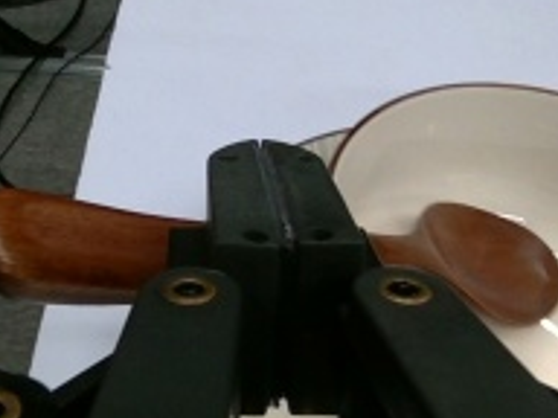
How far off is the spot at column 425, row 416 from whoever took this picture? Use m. The spot at column 425, row 416 sits 0.060 metres from the camera.
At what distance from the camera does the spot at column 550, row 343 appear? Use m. Measured from the camera, the spot at column 550, row 343 is 0.196 metres away.
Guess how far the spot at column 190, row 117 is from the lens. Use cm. From where the picture was taken, the spot at column 190, row 117 is about 27.3 centimetres away.
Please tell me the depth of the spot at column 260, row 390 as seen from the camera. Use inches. From the lens, the spot at column 260, row 390 is about 3.4 inches away.
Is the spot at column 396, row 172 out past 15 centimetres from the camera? Yes
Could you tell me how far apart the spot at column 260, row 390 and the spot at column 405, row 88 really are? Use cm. Straight-line distance, the spot at column 260, row 390 to the spot at column 405, row 88: 24.0 centimetres.
